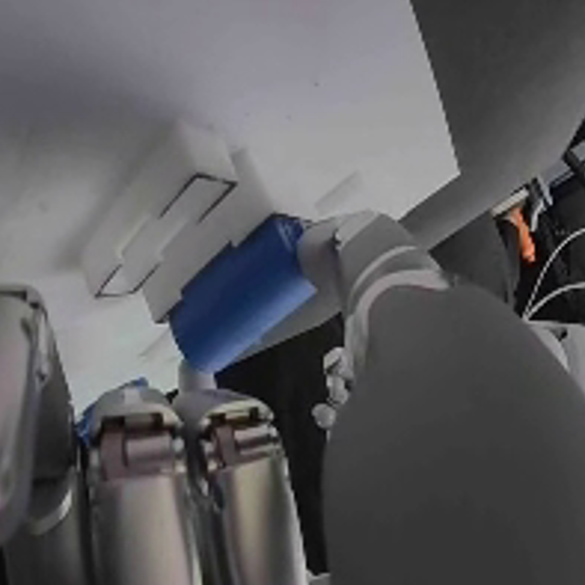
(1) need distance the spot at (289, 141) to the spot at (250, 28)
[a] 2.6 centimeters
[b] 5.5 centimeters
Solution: [b]
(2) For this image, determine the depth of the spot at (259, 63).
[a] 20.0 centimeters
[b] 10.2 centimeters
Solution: [b]
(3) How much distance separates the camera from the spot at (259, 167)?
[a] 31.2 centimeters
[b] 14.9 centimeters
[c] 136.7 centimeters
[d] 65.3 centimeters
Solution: [b]
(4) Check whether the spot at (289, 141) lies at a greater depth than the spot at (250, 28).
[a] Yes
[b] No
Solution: [a]
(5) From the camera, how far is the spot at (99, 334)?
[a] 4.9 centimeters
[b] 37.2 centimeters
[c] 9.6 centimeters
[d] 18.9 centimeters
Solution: [d]
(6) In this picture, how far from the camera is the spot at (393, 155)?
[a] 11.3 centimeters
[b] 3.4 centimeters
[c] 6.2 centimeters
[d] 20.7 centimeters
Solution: [d]
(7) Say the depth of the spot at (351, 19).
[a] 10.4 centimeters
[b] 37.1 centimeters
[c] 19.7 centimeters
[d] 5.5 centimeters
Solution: [a]
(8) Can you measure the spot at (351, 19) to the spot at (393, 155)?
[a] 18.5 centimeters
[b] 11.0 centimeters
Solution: [b]
